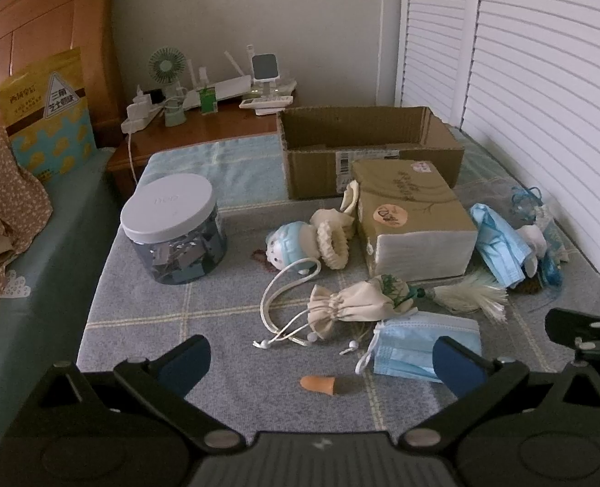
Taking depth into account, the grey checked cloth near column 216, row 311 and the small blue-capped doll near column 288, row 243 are 90 millimetres apart.
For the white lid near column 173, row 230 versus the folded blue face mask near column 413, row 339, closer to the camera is the folded blue face mask.
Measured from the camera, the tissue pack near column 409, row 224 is 275 millimetres away.
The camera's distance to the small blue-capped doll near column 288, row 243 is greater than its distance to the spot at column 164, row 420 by 235 millimetres.
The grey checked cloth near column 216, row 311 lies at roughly 297 millimetres from the camera.
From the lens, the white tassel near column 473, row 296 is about 276 millimetres away.
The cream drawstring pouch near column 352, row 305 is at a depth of 242 millimetres.
